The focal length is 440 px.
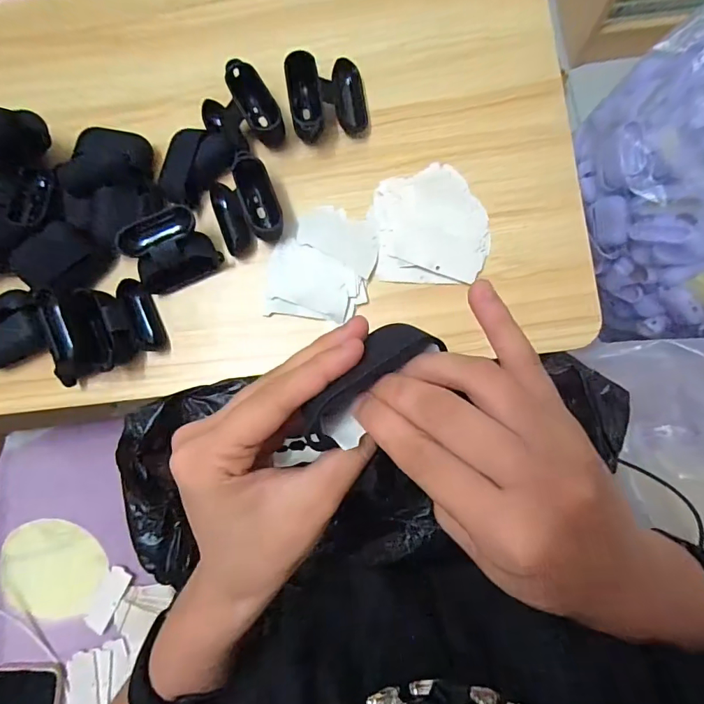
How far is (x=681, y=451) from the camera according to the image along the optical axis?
1.544ft

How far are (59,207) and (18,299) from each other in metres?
0.082

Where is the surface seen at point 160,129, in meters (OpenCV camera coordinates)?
(-0.169, -0.197, 0.393)

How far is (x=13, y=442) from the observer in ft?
1.709

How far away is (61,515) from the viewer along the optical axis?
0.548 metres

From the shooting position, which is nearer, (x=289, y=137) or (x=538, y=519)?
(x=538, y=519)

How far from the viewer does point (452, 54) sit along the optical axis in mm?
381

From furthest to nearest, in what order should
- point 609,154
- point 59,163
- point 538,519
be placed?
point 609,154
point 59,163
point 538,519

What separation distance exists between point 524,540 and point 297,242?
297mm

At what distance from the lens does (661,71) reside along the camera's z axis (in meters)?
0.556

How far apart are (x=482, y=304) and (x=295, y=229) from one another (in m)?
0.242

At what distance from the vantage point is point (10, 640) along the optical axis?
1.587ft

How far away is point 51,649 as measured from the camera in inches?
19.15

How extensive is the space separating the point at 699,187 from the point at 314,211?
0.485 metres

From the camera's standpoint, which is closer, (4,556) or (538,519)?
(538,519)

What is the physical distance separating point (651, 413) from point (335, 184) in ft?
1.348

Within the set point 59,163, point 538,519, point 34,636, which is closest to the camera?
point 538,519

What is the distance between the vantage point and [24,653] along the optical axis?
0.479m

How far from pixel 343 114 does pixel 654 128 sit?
0.438 m

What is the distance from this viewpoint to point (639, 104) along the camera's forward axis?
55.9 cm

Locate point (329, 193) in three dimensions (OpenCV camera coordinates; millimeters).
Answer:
(-20, -138, 386)

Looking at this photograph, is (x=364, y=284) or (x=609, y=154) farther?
(x=609, y=154)

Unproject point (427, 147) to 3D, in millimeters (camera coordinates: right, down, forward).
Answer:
(65, -178, 385)
